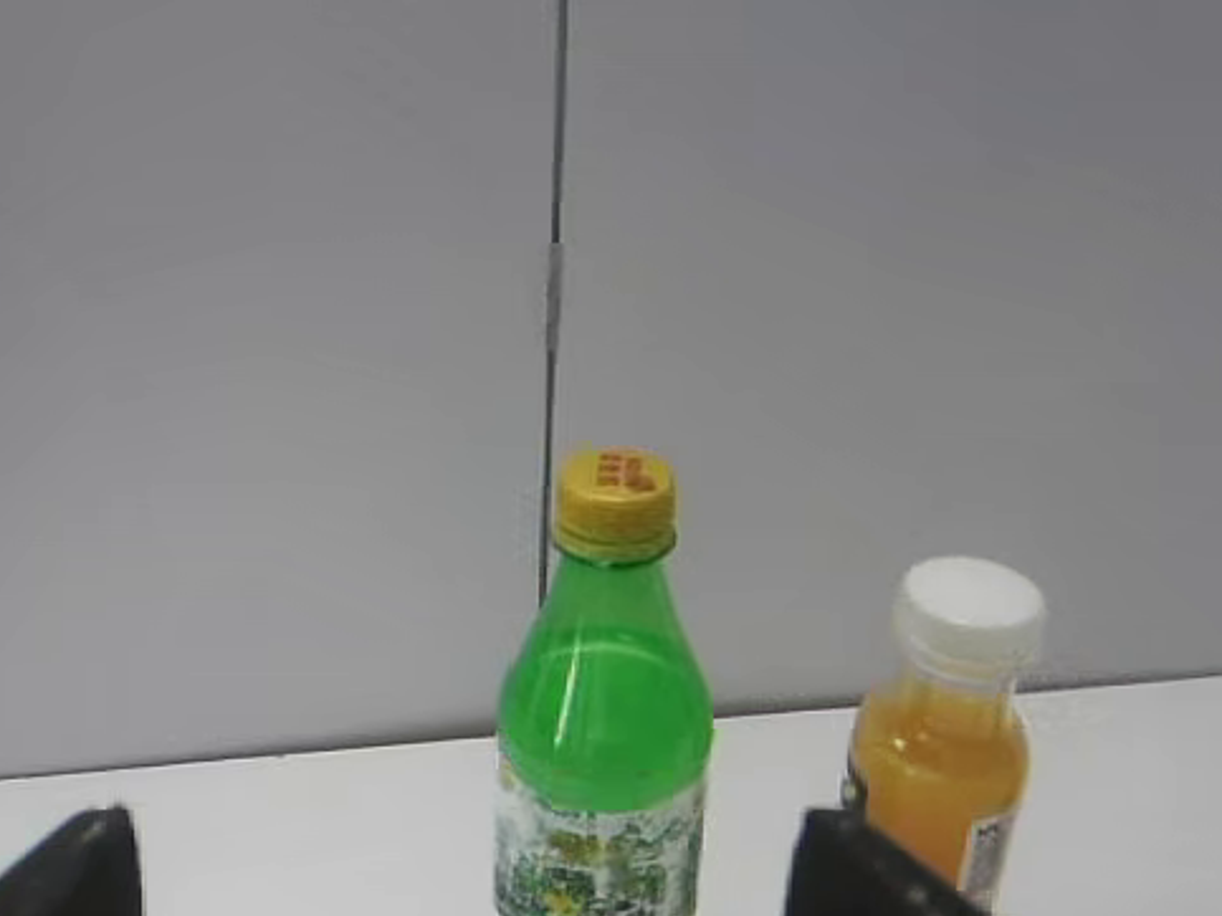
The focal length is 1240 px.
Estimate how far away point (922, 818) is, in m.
0.383
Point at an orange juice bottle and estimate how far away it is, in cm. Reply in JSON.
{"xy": [942, 732], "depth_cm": 38.2}
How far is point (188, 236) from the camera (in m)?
0.480
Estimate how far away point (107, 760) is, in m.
0.605
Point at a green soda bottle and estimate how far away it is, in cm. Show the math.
Pixel: (605, 833)
Edges: (498, 798), (700, 805)
Span in the image = √((700 − 498)² + (805 − 798)²) = 202 px
True span ≈ 5.9 cm
Depth = focal length × true span / span in the image = 1240 × 5.9 / 202 = 36.2 cm
